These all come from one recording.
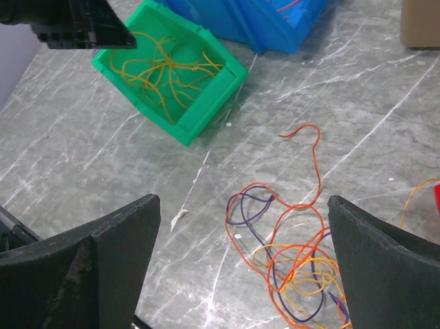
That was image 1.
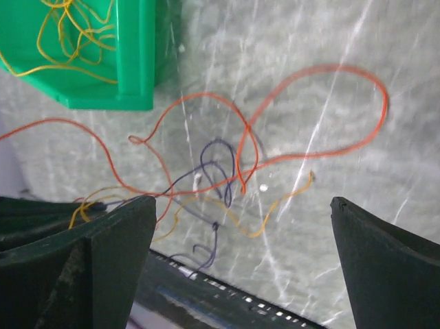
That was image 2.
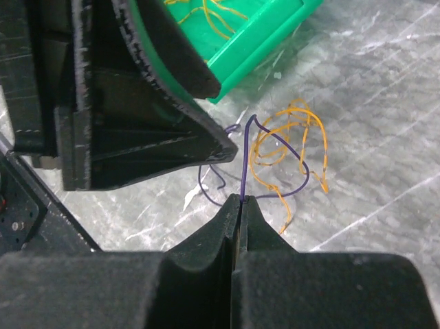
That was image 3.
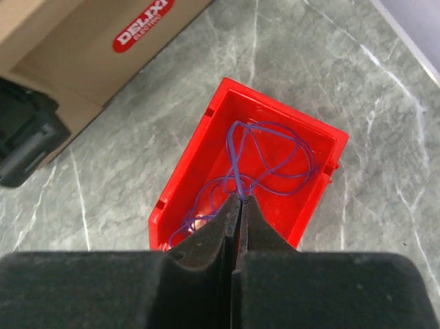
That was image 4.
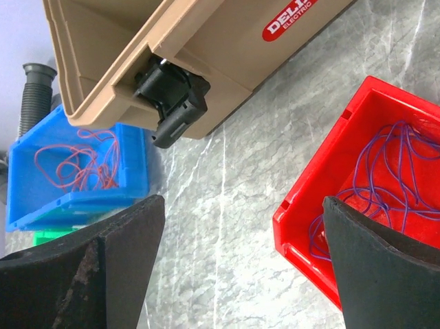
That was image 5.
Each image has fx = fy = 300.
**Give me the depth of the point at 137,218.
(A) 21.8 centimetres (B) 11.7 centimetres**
B

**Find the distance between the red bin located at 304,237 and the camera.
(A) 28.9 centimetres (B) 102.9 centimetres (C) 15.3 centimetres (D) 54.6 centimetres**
A

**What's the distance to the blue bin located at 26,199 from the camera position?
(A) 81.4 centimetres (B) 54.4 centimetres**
B

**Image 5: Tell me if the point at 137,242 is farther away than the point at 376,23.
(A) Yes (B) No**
B

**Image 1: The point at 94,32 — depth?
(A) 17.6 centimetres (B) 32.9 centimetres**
B

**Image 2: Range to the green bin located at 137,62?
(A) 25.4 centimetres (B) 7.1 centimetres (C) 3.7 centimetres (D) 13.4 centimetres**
A

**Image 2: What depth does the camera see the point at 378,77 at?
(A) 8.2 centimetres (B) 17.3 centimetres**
B

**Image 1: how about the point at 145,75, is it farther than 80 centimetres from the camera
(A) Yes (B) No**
B

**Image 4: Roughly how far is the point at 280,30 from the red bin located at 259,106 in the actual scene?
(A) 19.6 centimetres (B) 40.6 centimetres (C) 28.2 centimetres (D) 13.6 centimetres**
D

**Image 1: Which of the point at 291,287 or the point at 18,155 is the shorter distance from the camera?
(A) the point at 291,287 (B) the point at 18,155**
A

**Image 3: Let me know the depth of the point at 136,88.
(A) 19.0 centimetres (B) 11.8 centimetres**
B

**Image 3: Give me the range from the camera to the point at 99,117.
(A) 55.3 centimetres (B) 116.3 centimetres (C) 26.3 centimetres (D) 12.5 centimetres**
D

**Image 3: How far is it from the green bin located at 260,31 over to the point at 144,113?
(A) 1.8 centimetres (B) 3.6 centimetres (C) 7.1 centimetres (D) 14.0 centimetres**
D

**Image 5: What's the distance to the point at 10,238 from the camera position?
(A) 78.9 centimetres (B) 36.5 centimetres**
A

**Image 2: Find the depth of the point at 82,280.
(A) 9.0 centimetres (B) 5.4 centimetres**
A

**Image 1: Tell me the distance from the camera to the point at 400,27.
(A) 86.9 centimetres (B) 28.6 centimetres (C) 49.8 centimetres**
B

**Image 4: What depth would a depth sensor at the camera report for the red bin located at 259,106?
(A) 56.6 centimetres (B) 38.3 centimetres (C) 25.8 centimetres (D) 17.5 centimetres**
C

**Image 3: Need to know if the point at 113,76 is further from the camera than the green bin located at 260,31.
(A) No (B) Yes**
A

